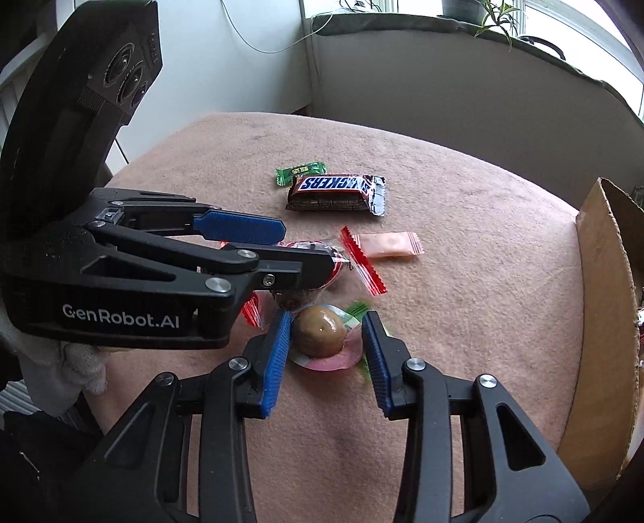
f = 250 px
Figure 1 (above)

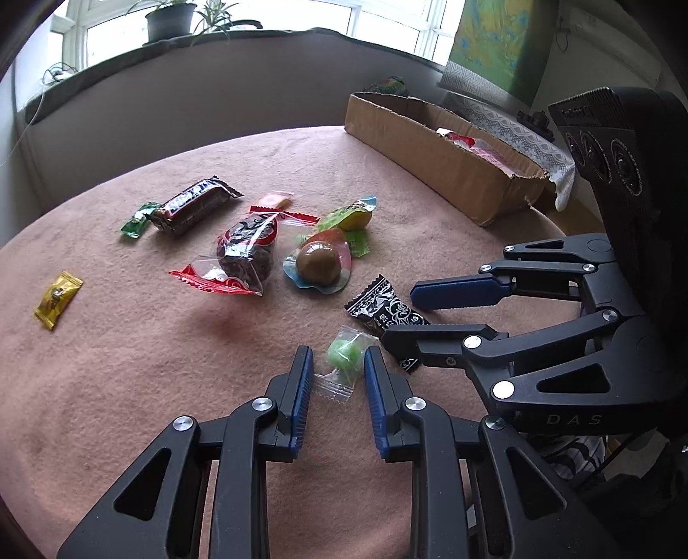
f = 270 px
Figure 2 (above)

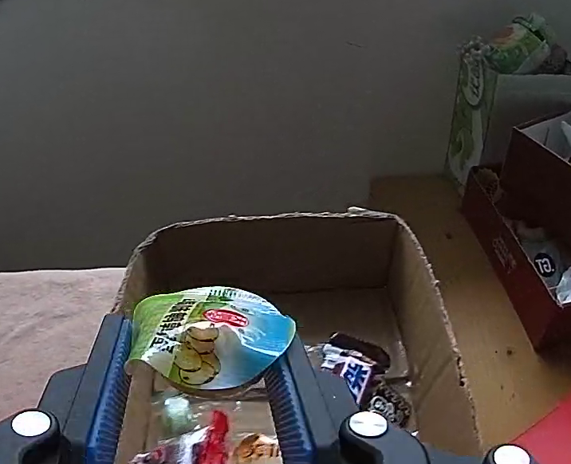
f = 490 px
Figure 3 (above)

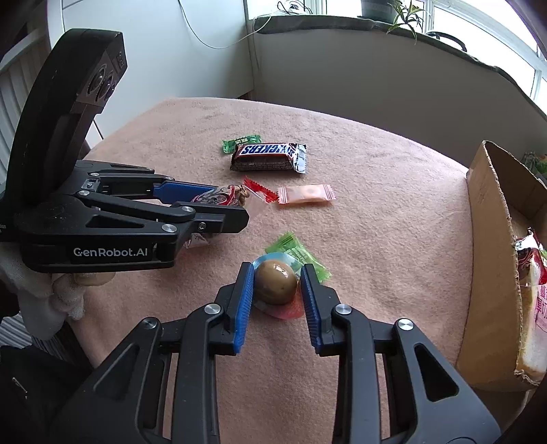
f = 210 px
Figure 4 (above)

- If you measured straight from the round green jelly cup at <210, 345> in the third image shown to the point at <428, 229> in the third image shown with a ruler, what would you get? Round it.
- About 72 cm.
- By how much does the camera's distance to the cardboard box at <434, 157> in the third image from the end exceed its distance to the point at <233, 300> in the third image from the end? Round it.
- About 9 cm.
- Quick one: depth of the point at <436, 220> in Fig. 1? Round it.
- About 18 cm.
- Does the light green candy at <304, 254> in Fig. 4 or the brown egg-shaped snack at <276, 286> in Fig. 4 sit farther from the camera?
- The light green candy.
